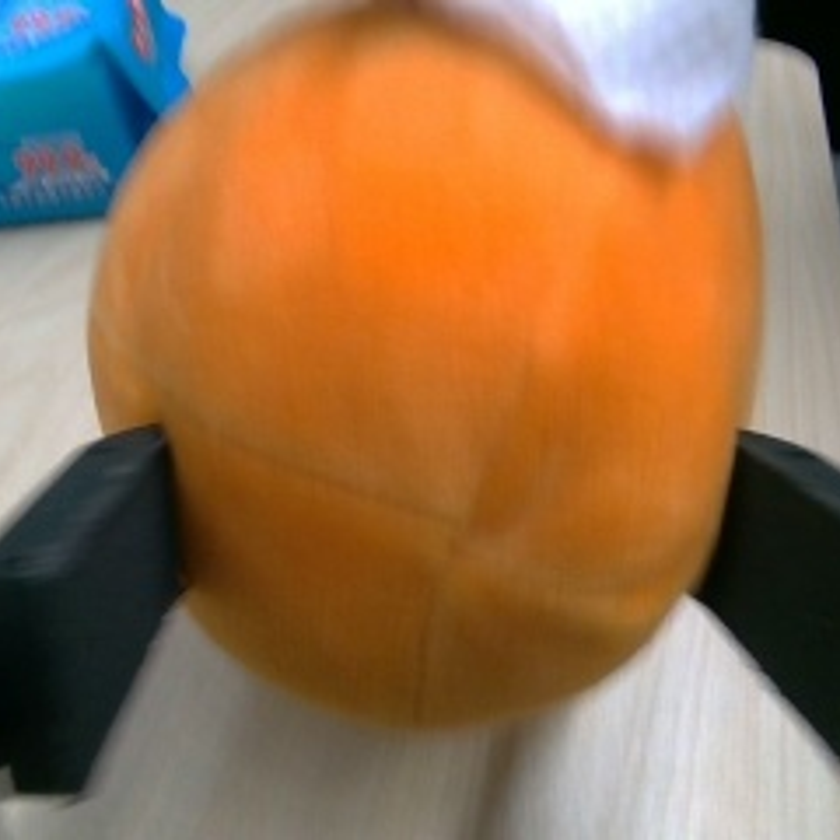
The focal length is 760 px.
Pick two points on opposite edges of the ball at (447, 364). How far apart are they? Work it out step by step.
Physical span ≈ 7.8 cm
Edges: (92, 364), (750, 364)
Span in pixels = 750 − 92 = 658 px
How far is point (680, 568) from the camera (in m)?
0.084
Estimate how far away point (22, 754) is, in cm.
6.6
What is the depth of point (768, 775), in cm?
14.9
